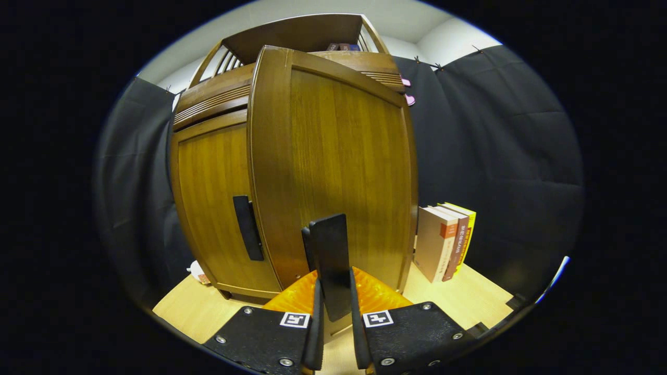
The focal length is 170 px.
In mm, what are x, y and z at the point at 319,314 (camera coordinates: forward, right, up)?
(66, -8, -75)

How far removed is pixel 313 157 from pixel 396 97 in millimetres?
151

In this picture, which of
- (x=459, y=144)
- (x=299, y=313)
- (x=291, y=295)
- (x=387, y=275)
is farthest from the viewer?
(x=459, y=144)

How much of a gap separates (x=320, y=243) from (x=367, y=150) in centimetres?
10.8

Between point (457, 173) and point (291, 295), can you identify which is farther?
point (457, 173)

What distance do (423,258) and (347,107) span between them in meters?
0.379

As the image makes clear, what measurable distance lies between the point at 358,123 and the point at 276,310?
178mm

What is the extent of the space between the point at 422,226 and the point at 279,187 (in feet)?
1.120

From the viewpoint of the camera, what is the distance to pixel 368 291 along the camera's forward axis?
0.288 feet

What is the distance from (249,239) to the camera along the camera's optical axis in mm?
189

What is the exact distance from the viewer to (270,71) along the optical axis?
8.6 centimetres

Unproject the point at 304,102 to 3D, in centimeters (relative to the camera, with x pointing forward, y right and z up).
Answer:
(11.5, -2.4, 8.1)

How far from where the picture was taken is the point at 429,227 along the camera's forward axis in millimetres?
303

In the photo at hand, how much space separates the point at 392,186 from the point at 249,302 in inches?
15.24

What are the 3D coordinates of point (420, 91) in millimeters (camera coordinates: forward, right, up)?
(588, 410, 544)

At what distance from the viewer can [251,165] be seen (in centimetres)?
9.5

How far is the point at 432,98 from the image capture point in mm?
581

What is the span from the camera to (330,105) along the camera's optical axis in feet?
0.422

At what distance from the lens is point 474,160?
0.525 meters

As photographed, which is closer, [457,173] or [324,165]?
[324,165]

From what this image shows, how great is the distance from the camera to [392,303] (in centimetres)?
7.0

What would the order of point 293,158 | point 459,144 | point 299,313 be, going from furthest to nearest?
point 459,144
point 293,158
point 299,313
